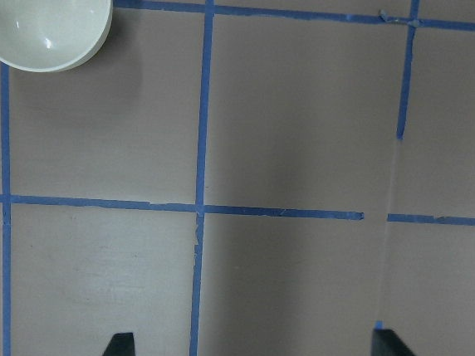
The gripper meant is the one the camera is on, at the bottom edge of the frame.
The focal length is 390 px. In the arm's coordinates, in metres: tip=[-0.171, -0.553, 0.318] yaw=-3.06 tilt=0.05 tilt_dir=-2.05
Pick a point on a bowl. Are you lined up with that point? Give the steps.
Bowl: pixel (32, 35)
Spot straight below the gripper: (225, 228)
Offset right in the picture ≈ -0.223 m
Offset up in the picture ≈ 0.235 m
Picture right, in the arm's axes = (cos(yaw), sin(yaw)) = (cos(-3.06), sin(-3.06)) = (-0.997, -0.082)
Picture up, in the arm's axes = (-sin(yaw), cos(yaw)) = (0.082, -0.997)
Move = offset right · picture right + offset up · picture up = -0.223 · (-0.997, -0.082) + 0.235 · (0.082, -0.997) = (0.242, -0.216) m
Target = tip + move = (-0.171, -0.553) + (0.242, -0.216) = (0.071, -0.769) m
Distance to move = √(0.242² + (-0.216)²) = 0.324 m
Lined up (within 0.02 m)? 0.324 ≥ 0.02, so no
